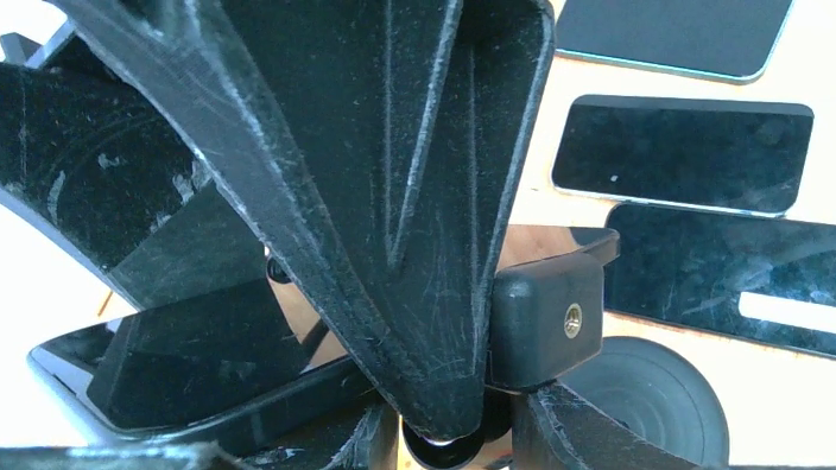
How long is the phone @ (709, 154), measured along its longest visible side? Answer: roughly 14.5 centimetres
